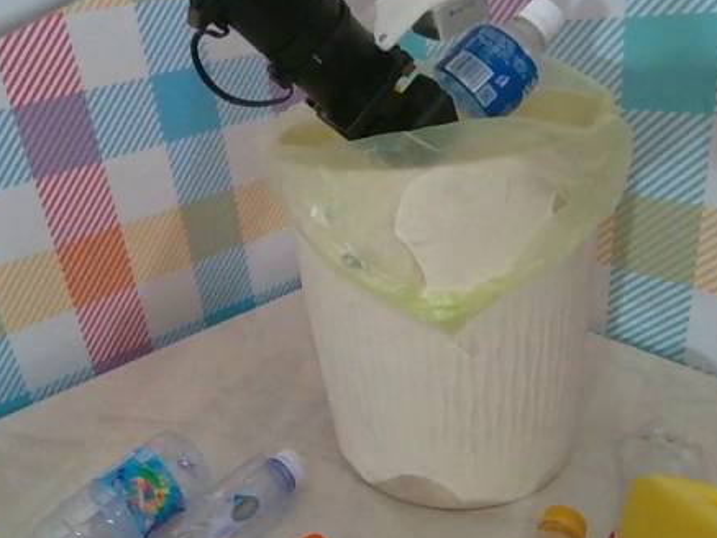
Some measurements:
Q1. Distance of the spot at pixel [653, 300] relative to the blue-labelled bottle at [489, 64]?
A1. Approx. 39.1 cm

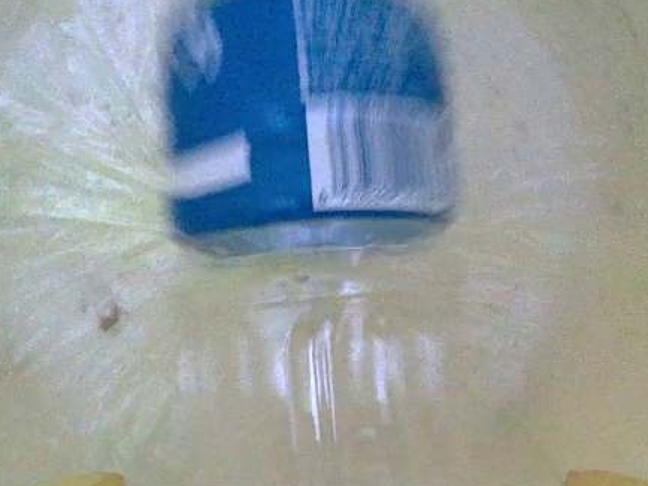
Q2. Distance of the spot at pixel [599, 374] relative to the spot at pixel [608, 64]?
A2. Approx. 10.8 cm

